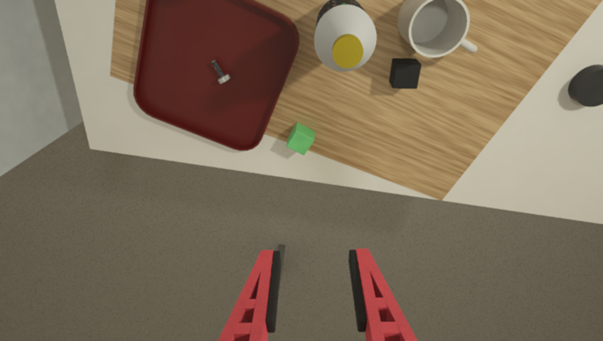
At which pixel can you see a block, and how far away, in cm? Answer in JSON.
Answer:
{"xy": [404, 73], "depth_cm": 47.9}

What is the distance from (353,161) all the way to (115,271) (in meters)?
2.22

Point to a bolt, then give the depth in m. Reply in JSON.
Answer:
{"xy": [220, 73], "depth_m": 0.516}

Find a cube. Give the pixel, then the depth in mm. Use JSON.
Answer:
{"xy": [301, 138], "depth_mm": 546}

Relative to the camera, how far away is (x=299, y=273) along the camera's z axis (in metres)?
2.13

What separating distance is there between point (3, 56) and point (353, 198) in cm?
150.5

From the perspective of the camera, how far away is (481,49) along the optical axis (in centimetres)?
48.8

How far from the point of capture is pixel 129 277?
7.401 ft

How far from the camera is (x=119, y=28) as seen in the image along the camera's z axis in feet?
1.65

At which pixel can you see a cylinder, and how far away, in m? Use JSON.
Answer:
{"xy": [587, 86], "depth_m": 0.487}

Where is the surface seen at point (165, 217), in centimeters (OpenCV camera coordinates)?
(-79.5, 27.6, 194.4)

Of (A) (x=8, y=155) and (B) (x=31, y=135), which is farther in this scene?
(B) (x=31, y=135)

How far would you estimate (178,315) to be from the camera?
8.061 ft

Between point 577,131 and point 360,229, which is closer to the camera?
point 577,131

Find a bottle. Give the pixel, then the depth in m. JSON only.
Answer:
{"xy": [344, 28], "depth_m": 0.338}

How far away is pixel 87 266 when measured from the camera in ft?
7.30

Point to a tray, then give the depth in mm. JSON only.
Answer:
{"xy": [192, 77], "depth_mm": 535}

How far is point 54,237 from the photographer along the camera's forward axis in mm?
2093

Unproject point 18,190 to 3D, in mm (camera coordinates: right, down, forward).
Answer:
(-1620, 116, 1904)

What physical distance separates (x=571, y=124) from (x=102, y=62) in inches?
30.16

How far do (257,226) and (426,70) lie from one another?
1.57 meters

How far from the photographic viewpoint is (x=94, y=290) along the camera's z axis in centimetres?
235.5

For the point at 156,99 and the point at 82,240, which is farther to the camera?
the point at 82,240
